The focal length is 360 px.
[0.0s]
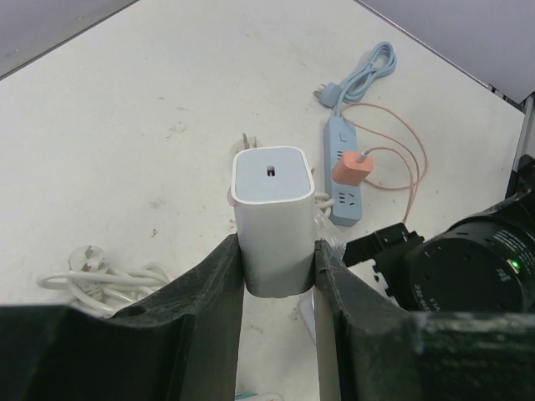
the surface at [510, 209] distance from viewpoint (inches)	7.9
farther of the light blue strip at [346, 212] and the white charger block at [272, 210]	light blue strip
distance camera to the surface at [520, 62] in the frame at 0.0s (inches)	28.5
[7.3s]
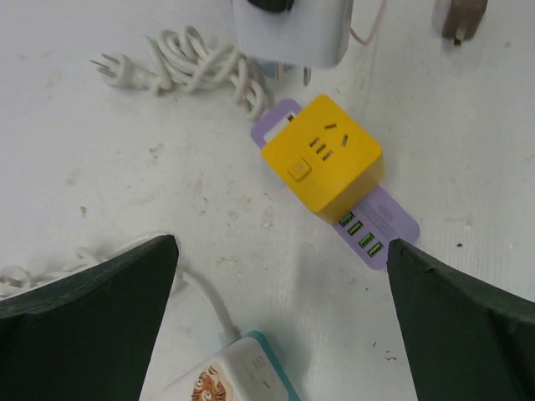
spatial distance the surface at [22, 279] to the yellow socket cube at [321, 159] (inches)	11.0
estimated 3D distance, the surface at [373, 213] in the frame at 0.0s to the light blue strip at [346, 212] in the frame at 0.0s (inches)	2.5
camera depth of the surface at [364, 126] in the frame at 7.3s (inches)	12.4
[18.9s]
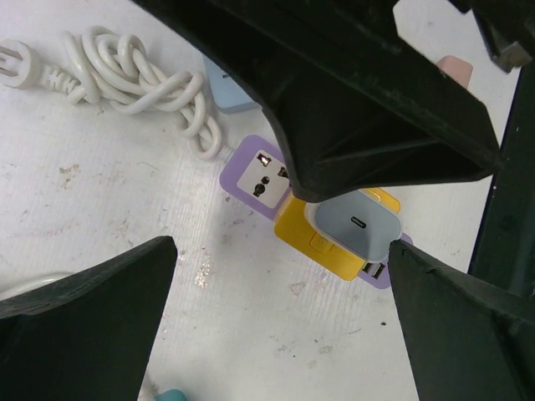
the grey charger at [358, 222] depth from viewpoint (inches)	6.7
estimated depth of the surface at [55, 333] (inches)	3.1
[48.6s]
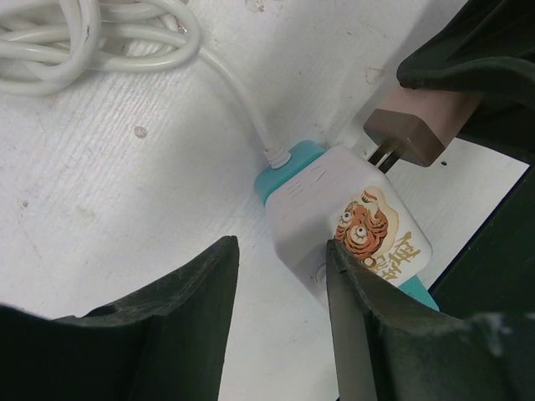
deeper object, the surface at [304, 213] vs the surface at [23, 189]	surface at [23, 189]
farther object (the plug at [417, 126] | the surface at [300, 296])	surface at [300, 296]
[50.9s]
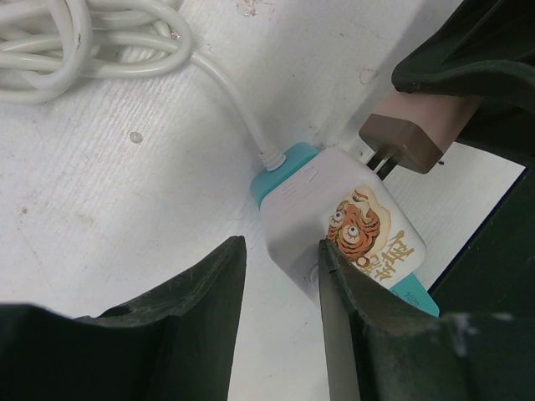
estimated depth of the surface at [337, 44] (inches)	8.4
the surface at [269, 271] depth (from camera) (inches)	9.9
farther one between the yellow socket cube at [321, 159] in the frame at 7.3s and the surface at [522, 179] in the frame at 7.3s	surface at [522, 179] in the frame at 7.3s
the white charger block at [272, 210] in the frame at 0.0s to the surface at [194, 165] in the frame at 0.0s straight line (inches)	15.6
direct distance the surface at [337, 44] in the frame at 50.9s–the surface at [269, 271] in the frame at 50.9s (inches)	6.0
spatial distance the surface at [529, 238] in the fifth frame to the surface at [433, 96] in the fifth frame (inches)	7.8
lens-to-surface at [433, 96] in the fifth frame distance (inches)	6.2
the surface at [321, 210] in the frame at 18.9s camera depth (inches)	6.7
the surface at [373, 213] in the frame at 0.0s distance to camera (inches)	20.6
